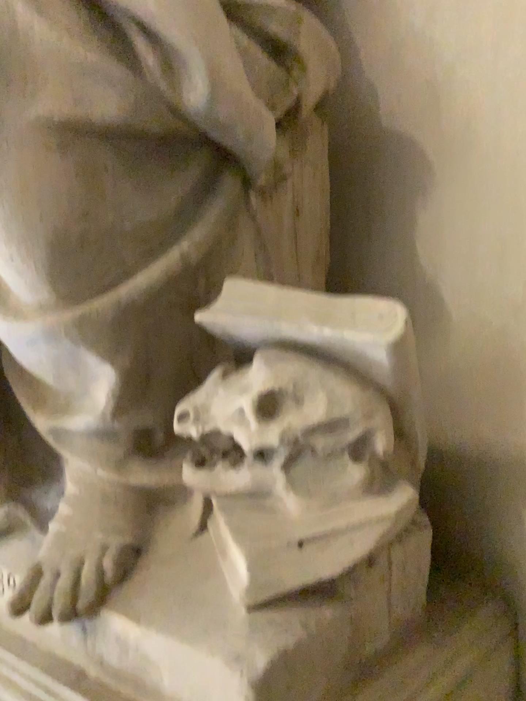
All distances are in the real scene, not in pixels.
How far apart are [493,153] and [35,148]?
1.06 meters

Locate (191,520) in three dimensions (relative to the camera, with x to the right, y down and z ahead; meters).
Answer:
(-0.15, 0.35, 1.18)

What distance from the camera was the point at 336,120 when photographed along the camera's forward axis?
1934 mm

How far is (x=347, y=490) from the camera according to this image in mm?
1025

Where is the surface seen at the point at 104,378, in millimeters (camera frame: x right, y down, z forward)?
(-309, 57, 1130)

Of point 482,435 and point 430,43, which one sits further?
point 430,43

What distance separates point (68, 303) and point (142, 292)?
0.14 metres

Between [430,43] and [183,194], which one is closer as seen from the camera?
[183,194]

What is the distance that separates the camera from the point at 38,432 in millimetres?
1359

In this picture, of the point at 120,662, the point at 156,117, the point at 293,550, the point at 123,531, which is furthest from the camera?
the point at 123,531

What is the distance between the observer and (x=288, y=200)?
150 centimetres

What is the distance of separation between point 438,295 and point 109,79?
1.00 meters

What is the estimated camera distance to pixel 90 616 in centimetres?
104

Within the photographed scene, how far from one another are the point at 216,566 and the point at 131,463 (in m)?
0.30

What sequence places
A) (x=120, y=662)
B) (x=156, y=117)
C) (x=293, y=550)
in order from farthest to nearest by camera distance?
1. (x=156, y=117)
2. (x=120, y=662)
3. (x=293, y=550)

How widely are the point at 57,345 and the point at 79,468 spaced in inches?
11.5

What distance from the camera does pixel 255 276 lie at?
1.41 metres

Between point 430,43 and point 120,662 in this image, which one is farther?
point 430,43

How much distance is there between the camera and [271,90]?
1.32m

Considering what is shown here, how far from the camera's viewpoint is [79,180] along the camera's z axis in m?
1.04

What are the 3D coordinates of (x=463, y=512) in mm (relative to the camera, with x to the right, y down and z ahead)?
(520, 428, 1528)

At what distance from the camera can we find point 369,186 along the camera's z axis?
1822 millimetres

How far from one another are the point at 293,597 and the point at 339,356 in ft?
1.38
